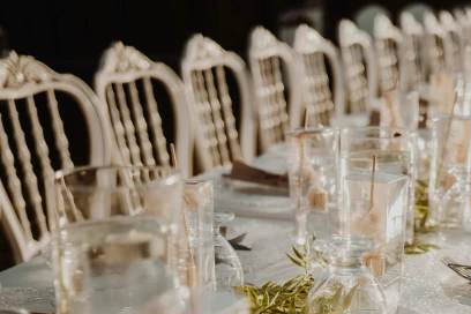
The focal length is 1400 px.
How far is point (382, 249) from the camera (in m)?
1.416
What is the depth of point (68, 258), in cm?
111.2
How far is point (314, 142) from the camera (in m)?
1.716
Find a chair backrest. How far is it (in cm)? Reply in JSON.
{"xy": [218, 103], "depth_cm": 284.3}
